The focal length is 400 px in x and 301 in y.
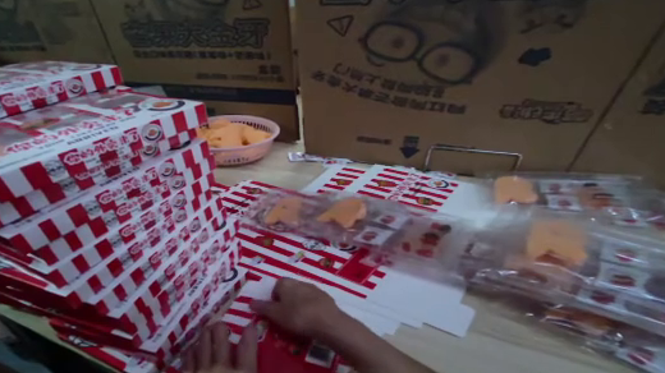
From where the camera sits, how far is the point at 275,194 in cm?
71.6

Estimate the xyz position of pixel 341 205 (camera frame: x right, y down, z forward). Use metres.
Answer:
(0.010, 0.039, 0.640)

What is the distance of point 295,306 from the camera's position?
0.381 metres

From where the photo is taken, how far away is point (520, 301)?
51.2 cm

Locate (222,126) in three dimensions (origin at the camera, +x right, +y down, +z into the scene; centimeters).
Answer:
(-23.7, -17.2, 84.2)

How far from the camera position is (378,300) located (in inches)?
19.70

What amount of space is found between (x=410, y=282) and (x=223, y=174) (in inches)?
17.85

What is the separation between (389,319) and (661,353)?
26.1cm

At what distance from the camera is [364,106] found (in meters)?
0.750

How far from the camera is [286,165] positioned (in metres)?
0.839

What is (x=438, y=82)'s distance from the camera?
2.278 ft

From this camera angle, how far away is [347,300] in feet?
1.634

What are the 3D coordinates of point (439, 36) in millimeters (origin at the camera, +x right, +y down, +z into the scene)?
(148, -289, 632)

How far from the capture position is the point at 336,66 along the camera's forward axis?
0.704 metres

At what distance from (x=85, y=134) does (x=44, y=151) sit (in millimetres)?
33

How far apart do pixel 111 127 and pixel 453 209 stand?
55.1cm
